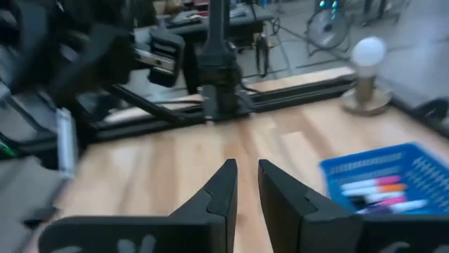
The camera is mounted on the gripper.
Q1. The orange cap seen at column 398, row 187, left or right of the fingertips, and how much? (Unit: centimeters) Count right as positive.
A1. +24.3

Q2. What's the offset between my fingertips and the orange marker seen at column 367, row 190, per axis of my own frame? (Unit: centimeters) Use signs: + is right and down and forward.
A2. (+19.9, +14.9, +18.4)

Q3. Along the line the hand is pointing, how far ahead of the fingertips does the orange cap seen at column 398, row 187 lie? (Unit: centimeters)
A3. 18.4

